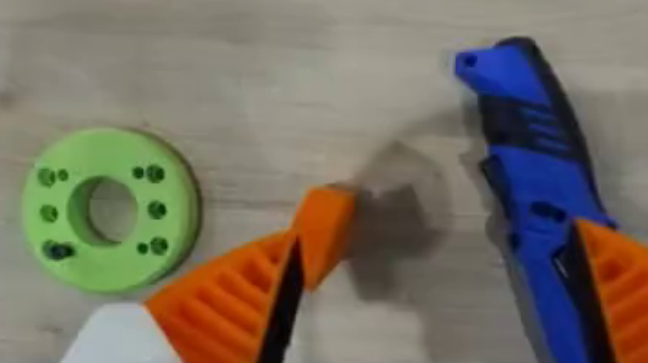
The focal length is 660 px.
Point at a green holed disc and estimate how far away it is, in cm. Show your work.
Pixel: (98, 264)
Opposite edges: (22, 210), (198, 210)
Apparent size = 198 - 22 = 176 px
Actual size ≈ 9.2 cm
Distance from the camera = focal length · actual size / apparent size = 660 · 9.2 / 176 = 34.5 cm
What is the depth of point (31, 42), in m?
0.37
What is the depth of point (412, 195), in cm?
36.8
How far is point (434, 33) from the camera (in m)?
0.36
